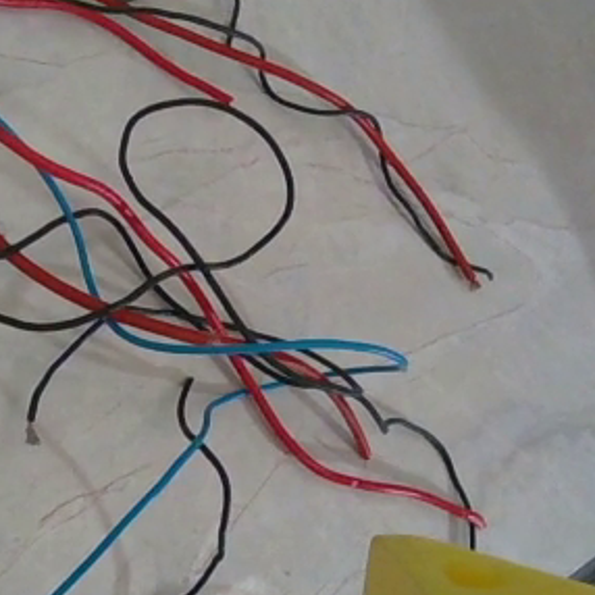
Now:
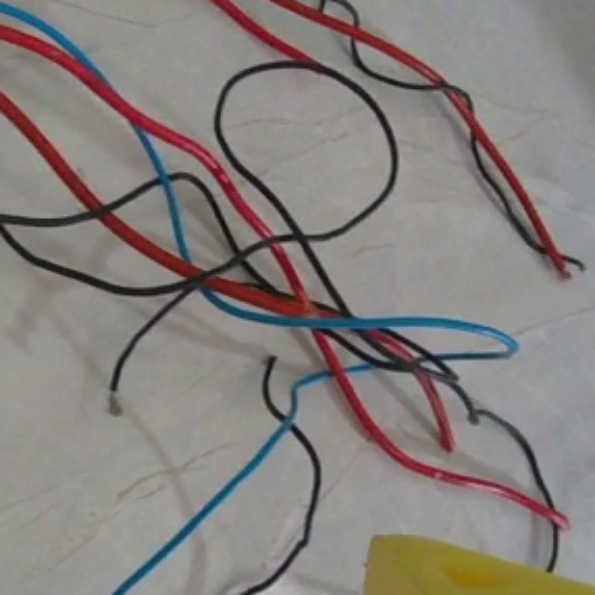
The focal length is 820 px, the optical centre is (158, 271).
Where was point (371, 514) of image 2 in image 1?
[290, 524]
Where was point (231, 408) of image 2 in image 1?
[150, 430]
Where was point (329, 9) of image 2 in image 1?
[236, 43]
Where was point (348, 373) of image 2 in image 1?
[264, 390]
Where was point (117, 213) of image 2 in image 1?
[25, 252]
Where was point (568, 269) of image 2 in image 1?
[478, 278]
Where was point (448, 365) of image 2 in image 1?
[356, 379]
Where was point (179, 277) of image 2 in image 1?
[88, 311]
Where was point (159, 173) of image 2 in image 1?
[64, 212]
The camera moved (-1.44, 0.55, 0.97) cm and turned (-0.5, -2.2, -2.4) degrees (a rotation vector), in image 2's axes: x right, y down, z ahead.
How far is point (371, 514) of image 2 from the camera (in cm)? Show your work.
Same point in image 1: (290, 524)
Lens distortion: small
With the camera's turn undone = (290, 524) rotated by (0.5, 2.2, 2.4) degrees = (311, 524)
Disparity in x = 311 - 371 = -60 px
Pixels from centre = 311 - 158 = 153 px
Depth = (focal length * move right - pixels from centre * move ahead) / disparity = (820 * (-1.44) - 153 * 0.97) / (-60) = (-1180.8 - 148.41) / (-60) = -1329.21 / (-60) = 22.2 cm
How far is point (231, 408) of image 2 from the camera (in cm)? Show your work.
Same point in image 1: (150, 430)
Lens distortion: small
With the camera's turn undone = (150, 430) rotated by (0.5, 2.2, 2.4) degrees = (175, 423)
Disparity in x = 175 - 231 = -56 px
Pixels from centre = 175 - 158 = 17 px
Depth = (focal length * move right - pixels from centre * move ahead) / disparity = (820 * (-1.44) - 17 * 0.97) / (-56) = (-1180.8 - 16.49) / (-56) = -1197.29 / (-56) = 21.4 cm
